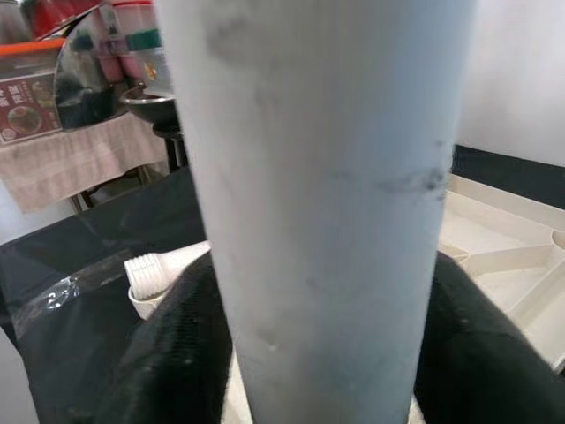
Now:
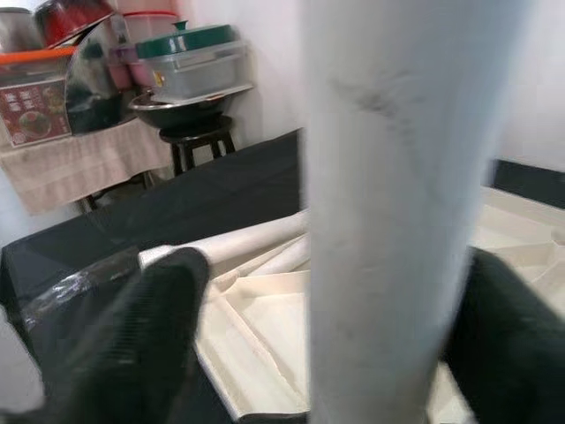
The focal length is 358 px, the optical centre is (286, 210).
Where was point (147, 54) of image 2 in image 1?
[138, 46]
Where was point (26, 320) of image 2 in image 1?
[17, 326]
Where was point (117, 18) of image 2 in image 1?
[107, 8]
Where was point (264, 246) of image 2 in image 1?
hidden
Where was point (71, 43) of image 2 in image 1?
[60, 35]
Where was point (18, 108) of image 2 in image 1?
[7, 103]
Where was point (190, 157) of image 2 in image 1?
[184, 152]
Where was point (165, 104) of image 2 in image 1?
[158, 98]
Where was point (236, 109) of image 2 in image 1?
hidden
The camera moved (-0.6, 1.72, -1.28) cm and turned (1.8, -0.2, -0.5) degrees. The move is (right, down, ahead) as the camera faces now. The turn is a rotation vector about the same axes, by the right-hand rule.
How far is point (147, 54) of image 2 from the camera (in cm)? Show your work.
In image 1: (138, 46)
Lens distortion: small
Without the rotation = (138, 46) rotated by (-1.8, 0.2, 0.5) degrees = (143, 58)
Disparity in x = 143 - 147 = -4 px, too small to triangulate
Depth ≈ 92.5 cm
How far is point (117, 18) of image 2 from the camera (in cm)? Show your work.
In image 1: (107, 8)
Lens distortion: small
Without the rotation = (107, 8) rotated by (-1.8, 0.2, 0.5) degrees = (113, 21)
Disparity in x = 113 - 117 = -4 px, too small to triangulate
Depth ≈ 107.3 cm
